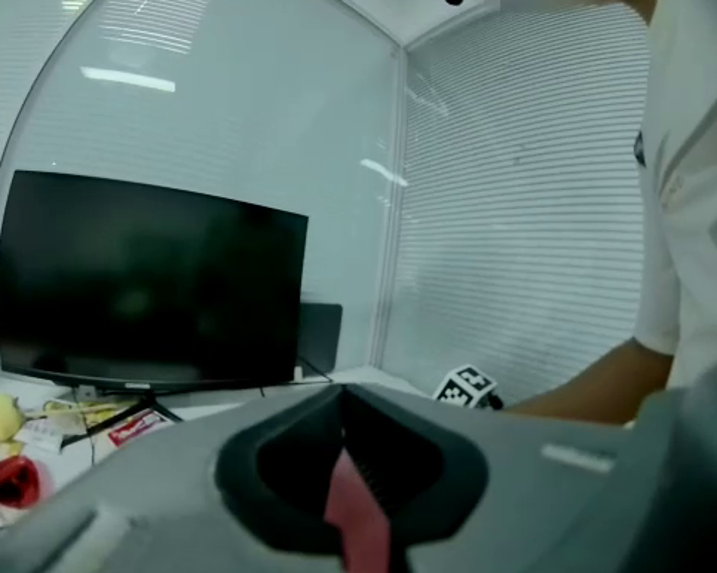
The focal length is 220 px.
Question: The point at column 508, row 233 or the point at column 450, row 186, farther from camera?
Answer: The point at column 450, row 186.

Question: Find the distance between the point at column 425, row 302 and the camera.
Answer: About 83.8 centimeters.

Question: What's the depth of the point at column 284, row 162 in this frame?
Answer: About 62.6 centimeters.

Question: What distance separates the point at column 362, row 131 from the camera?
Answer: About 81.9 centimeters.

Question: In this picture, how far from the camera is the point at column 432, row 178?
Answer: About 83.5 centimeters.

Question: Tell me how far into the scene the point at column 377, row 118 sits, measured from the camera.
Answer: About 86.3 centimeters.

